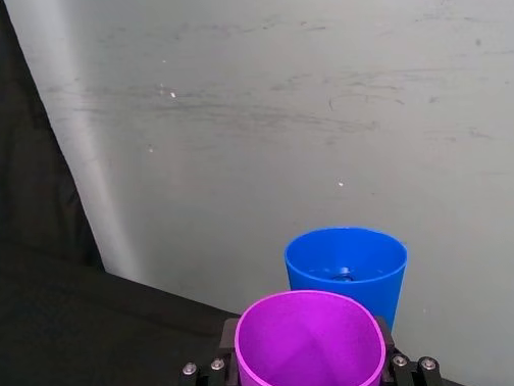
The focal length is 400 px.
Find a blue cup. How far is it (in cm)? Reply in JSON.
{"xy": [356, 262], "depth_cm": 21.1}
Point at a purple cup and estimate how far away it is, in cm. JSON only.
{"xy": [309, 346], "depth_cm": 14.9}
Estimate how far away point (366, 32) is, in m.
0.539
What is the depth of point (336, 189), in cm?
65.7
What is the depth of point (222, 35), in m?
0.639
